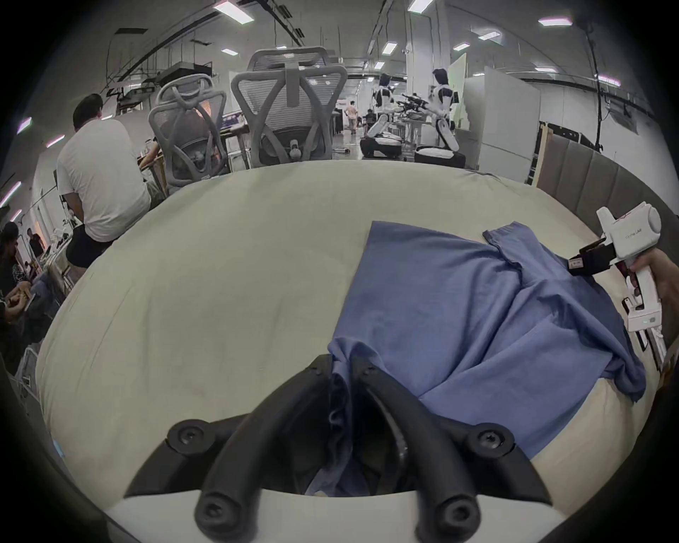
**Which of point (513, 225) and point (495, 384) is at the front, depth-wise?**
Pretty sure it's point (495, 384).

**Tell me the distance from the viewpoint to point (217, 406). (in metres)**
0.126m or so.

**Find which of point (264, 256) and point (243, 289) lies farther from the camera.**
Point (264, 256) is the farther one.

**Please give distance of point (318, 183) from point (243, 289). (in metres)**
0.409m

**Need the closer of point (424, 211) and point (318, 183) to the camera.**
The nearer one is point (424, 211).

